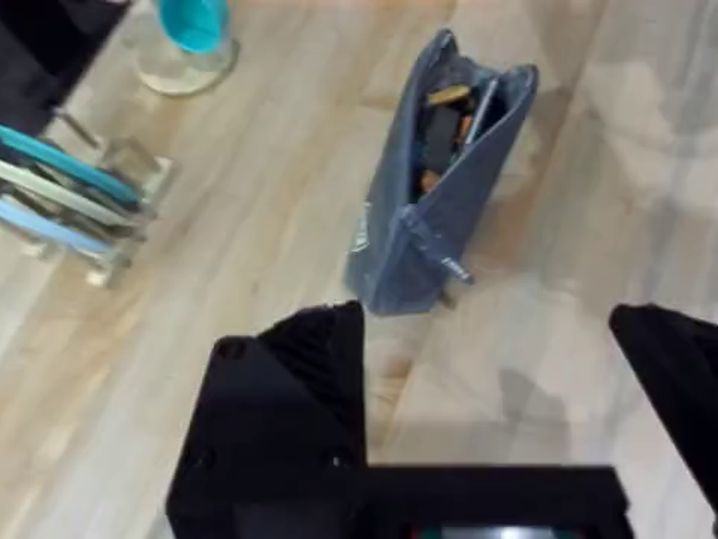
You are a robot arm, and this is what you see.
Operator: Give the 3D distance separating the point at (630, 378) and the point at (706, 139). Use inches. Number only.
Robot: 9.0
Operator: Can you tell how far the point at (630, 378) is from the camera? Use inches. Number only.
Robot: 16.3
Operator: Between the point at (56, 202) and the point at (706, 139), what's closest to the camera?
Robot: point at (56, 202)
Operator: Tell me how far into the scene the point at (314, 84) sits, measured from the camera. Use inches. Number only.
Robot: 20.7
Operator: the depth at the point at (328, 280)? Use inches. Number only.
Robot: 18.1
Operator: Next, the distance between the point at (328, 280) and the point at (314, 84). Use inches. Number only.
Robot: 7.8
